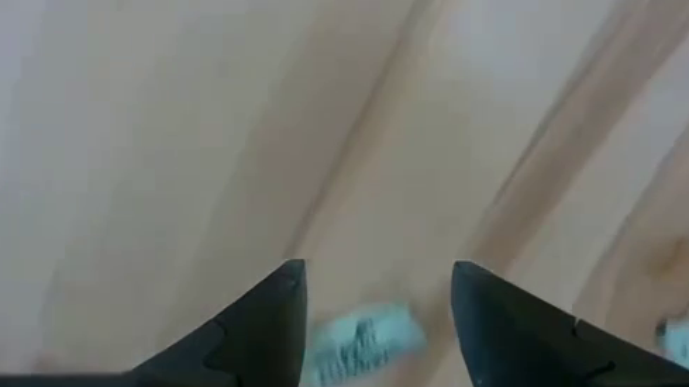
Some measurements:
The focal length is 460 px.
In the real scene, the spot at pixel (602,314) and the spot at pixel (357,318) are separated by 9.1 cm, point to point.
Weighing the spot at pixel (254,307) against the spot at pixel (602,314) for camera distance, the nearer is the spot at pixel (254,307).
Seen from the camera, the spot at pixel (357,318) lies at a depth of 17.0 cm.
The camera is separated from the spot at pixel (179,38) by 14.9 cm.
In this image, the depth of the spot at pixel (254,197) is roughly 16.1 cm.
